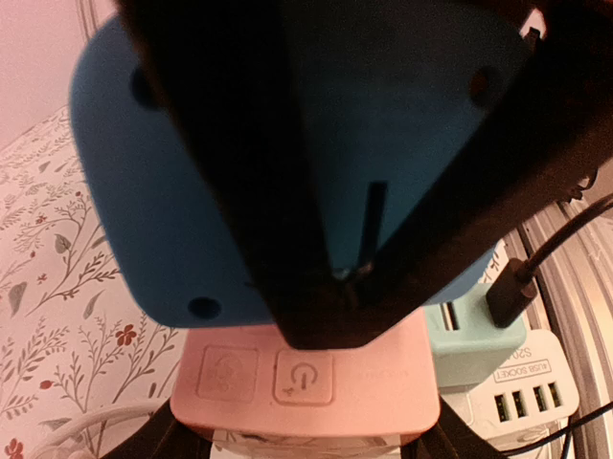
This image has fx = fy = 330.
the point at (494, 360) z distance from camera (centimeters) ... 9
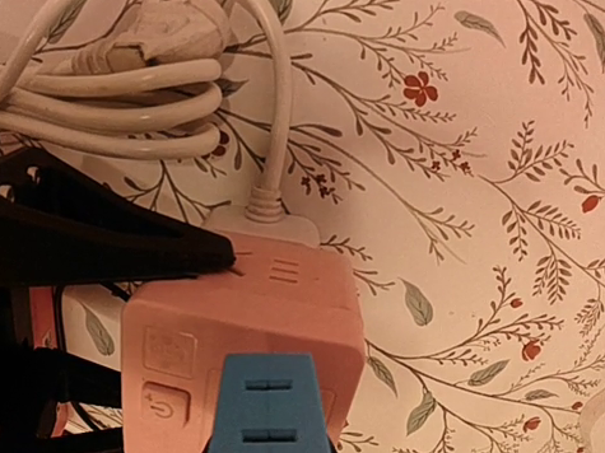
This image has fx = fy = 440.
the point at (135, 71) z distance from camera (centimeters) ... 13
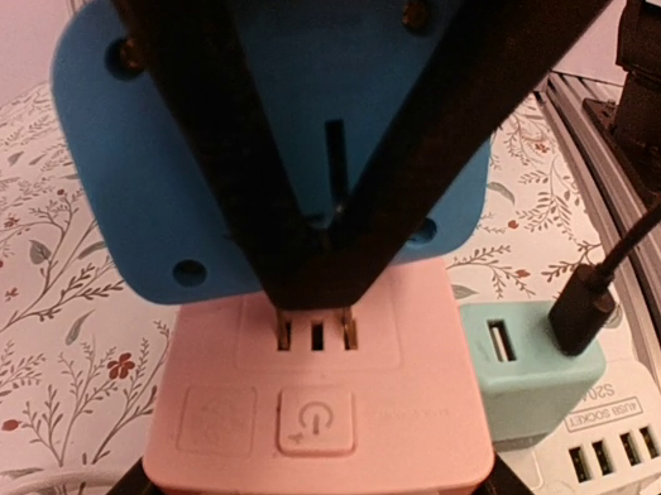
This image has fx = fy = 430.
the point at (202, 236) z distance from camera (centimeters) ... 7
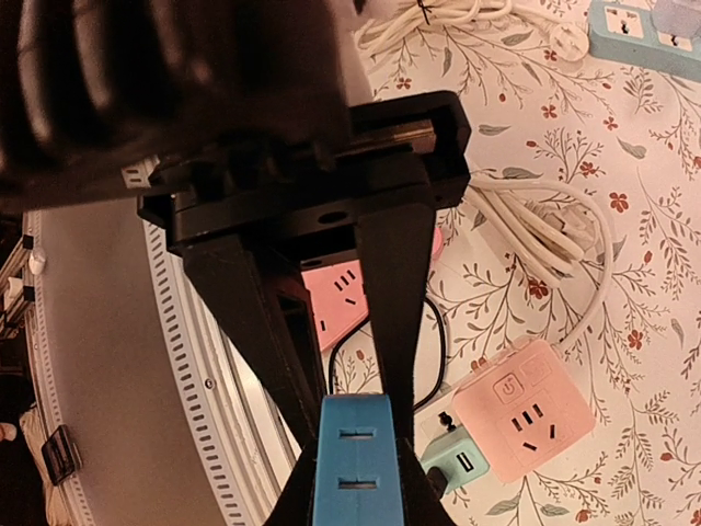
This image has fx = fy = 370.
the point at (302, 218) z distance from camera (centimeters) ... 10
